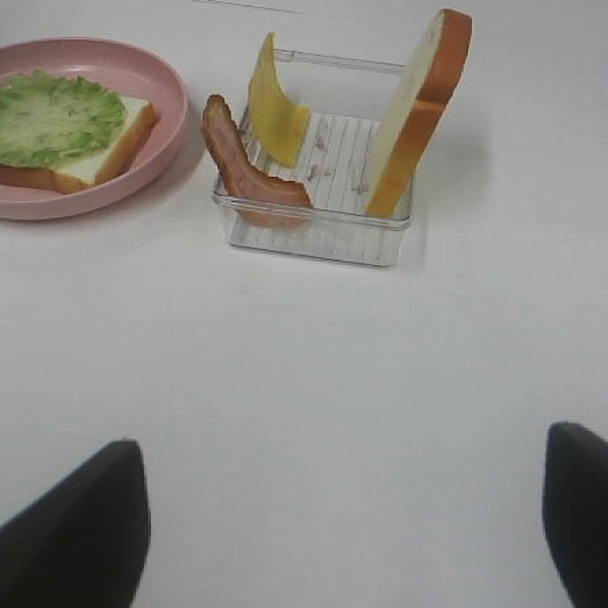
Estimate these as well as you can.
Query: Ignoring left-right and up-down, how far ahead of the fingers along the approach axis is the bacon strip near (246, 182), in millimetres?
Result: About 360 millimetres.
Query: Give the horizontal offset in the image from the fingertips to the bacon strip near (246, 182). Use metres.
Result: Left by 0.05 metres.
